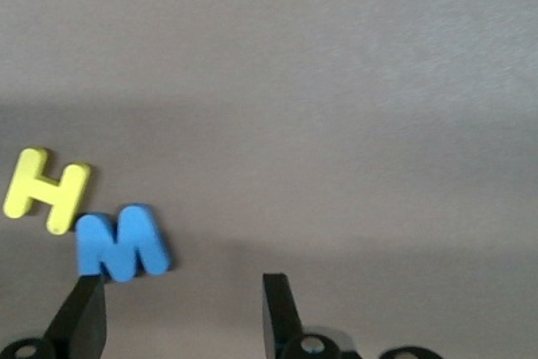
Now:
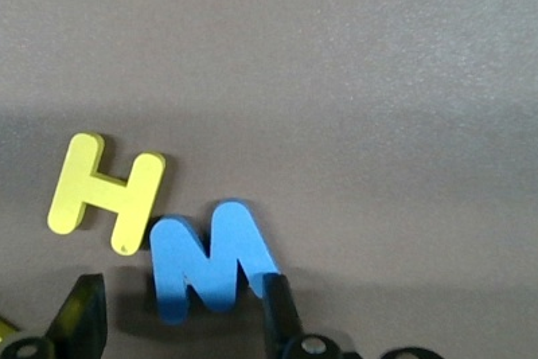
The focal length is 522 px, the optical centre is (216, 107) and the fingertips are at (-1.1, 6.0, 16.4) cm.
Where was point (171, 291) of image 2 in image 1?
[89, 265]
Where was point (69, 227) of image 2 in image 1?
[18, 214]
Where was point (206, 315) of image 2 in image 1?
[113, 283]
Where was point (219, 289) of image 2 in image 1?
[123, 266]
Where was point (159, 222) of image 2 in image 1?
[83, 216]
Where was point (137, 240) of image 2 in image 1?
[65, 224]
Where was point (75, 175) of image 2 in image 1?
[24, 177]
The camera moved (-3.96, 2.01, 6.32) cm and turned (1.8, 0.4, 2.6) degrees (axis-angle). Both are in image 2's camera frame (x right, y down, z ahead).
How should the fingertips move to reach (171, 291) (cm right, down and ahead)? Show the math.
Match in image 1: (89, 265)
Lens distortion: small
Without the rotation = (89, 265) rotated by (-1.8, -0.4, -2.6) degrees = (92, 289)
Disparity in x = 92 - 171 = -79 px
Pixels from centre = 92 - 216 = -124 px
Depth = (focal length · move right - pixels from centre · move ahead) / disparity = (522 · (-3.96) - (-124) · 6.32) / (-79) = (-2067.12 - (-783.68)) / (-79) = -1283.44 / (-79) = 16.2 cm
Right of the camera = (x - centre x) · depth / focal length = (171 - 216) · 16.2 / 522 = -1.4 cm
Down from the camera = (y - centre y) · depth / focal length = (291 - 107) · 16.2 / 522 = 5.7 cm
Offset = (right, down, depth) - fingertips = (-1.4, 5.7, 16.2) - (-1.1, 6.0, 16.4) = (-0.3, -0.3, -0.2) cm
Between the fingers? yes
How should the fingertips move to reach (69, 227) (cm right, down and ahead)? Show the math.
Match in image 1: (18, 214)
Lens distortion: small
Without the rotation = (18, 214) rotated by (-1.8, -0.4, -2.6) degrees = (18, 241)
Disparity in x = 18 - 69 = -51 px
Pixels from centre = 18 - 216 = -198 px
Depth = (focal length · move right - pixels from centre · move ahead) / disparity = (522 · (-3.96) - (-198) · 6.32) / (-51) = (-2067.12 - (-1251.36)) / (-51) = -815.76 / (-51) = 16.0 cm
Right of the camera = (x - centre x) · depth / focal length = (69 - 216) · 16.0 / 522 = -4.5 cm
Down from the camera = (y - centre y) · depth / focal length = (227 - 107) · 16.0 / 522 = 3.7 cm
Offset = (right, down, depth) - fingertips = (-4.5, 3.7, 16.0) - (-1.1, 6.0, 16.4) = (-3.4, -2.3, -0.4) cm
Between the fingers? no
